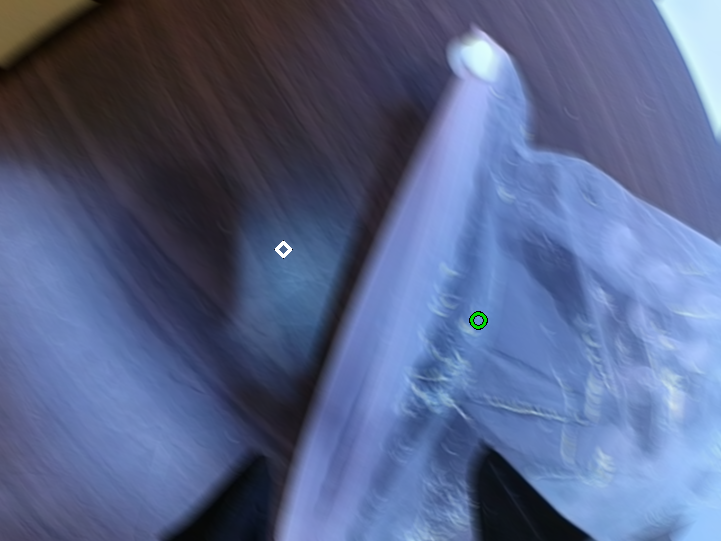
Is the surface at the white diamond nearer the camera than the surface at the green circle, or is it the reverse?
surface at the white diamond
